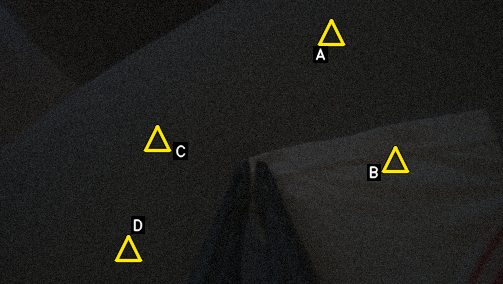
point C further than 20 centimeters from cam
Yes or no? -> no
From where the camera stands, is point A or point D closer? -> point D
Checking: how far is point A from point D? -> 15.8 centimeters
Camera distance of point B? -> 9.7 centimeters
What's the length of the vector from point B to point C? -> 12.5 centimeters
